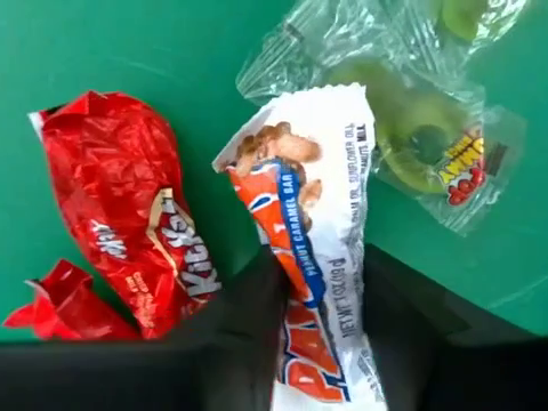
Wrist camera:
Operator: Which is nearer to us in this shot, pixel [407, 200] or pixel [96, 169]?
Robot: pixel [96, 169]
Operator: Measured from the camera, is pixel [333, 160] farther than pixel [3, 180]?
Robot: no
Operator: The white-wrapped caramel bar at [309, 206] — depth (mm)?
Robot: 79 millimetres
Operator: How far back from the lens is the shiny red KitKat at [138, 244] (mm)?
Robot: 88 millimetres
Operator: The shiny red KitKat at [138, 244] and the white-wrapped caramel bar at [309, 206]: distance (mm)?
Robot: 42 millimetres
